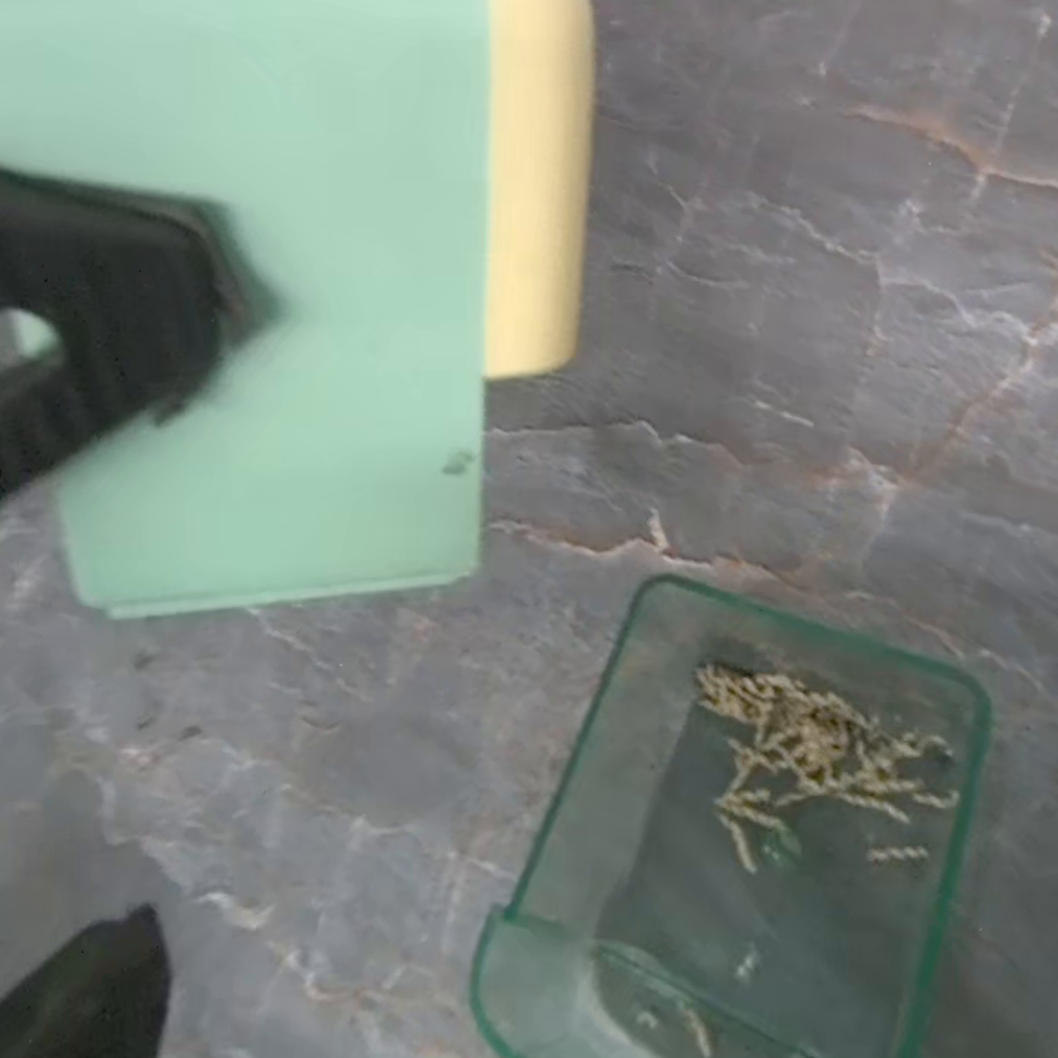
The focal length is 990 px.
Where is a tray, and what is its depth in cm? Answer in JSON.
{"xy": [604, 857], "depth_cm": 16.0}
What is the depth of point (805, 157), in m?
0.204
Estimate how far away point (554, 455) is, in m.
0.194
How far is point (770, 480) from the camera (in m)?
0.177
